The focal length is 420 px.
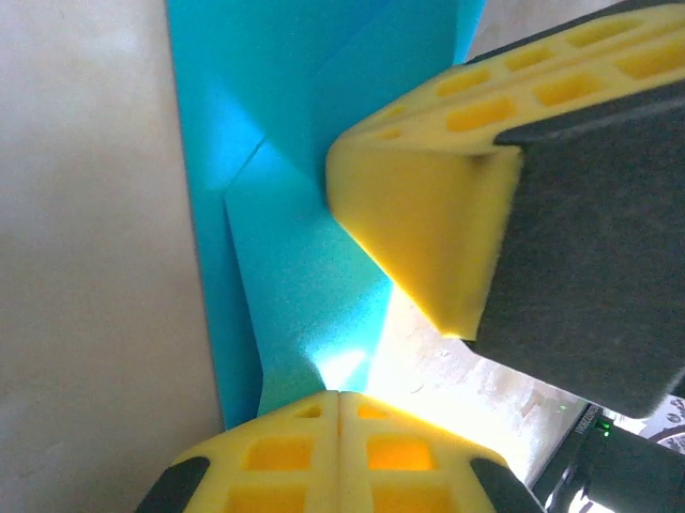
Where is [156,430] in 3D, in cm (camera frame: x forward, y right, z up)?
(7.2, -3.1, -2.9)

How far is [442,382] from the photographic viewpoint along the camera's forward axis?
14.5 centimetres

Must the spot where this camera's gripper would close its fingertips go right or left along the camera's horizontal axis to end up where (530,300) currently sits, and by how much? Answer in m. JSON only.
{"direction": "right", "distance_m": 0.028}

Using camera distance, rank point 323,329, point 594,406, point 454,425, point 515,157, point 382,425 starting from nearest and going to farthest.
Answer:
point 515,157 → point 382,425 → point 323,329 → point 454,425 → point 594,406

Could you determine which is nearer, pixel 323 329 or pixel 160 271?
pixel 160 271

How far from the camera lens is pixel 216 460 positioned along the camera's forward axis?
0.064m

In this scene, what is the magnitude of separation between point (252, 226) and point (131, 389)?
34 mm

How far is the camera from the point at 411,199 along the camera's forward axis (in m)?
0.065

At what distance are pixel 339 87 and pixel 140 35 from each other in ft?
0.122

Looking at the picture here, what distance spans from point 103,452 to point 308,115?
0.067m

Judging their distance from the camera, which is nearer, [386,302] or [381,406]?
[381,406]

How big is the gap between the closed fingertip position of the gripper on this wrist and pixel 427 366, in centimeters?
5.0

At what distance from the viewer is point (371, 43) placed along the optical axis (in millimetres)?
83

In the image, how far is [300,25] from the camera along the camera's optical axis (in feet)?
0.239

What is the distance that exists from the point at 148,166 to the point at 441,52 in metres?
0.065

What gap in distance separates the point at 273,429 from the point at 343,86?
2.58 inches

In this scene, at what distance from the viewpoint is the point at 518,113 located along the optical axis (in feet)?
0.197

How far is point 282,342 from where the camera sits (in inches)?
3.43

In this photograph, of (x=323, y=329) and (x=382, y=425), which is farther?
(x=323, y=329)

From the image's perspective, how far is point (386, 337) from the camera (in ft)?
0.377

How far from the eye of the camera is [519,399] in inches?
8.30

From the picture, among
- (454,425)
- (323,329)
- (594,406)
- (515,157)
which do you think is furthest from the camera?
(594,406)

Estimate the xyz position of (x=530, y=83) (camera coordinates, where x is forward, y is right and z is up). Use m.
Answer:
(0.066, 0.031, 0.028)

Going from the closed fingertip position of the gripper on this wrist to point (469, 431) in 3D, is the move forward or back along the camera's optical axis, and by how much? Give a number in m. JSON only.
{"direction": "forward", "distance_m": 0.079}

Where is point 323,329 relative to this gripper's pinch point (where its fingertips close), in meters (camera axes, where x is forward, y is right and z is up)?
(0.001, -0.003, 0.019)

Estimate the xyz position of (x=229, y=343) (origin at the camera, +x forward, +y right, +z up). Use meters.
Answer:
(0.078, -0.020, -0.016)

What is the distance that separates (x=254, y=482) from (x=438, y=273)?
4.1cm
